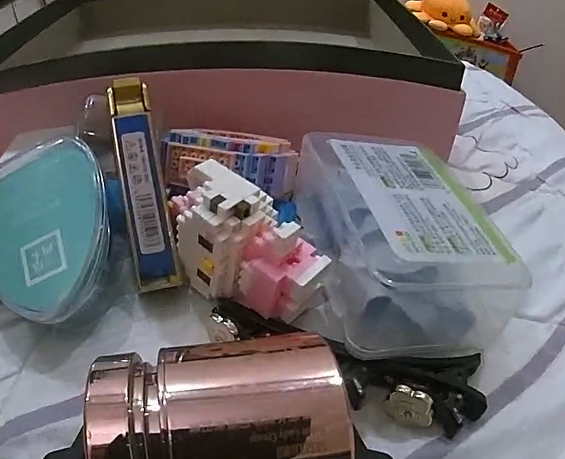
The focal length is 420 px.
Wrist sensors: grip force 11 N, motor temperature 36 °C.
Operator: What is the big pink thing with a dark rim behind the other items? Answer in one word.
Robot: Box
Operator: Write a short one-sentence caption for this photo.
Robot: Assorted small items sit on a white patterned cloth in front of a pink box.
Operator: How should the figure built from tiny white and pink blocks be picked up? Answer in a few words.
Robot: Gently, without squeezing hard
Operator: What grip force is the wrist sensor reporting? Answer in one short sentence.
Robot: The grip force is 11 N.
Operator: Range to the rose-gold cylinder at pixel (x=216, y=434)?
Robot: The camera is 0.076 m from the rose-gold cylinder at pixel (x=216, y=434).
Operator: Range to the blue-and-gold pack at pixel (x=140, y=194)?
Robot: 0.141 m from the camera.
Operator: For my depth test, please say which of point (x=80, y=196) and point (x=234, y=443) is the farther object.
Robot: The more distant is point (x=80, y=196).
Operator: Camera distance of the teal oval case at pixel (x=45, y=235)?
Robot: The teal oval case at pixel (x=45, y=235) sits about 0.126 m away.
